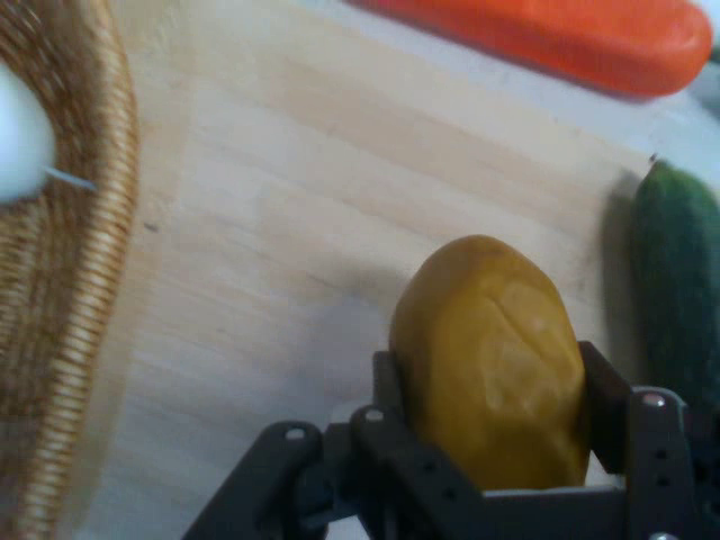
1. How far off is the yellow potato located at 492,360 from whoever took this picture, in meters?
Approx. 0.156 meters.
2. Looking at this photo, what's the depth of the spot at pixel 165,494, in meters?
Approx. 0.239 meters.
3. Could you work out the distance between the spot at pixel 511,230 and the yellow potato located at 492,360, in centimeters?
Approx. 13.1 centimeters.
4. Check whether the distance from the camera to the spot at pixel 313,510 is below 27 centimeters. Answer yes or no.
Yes.
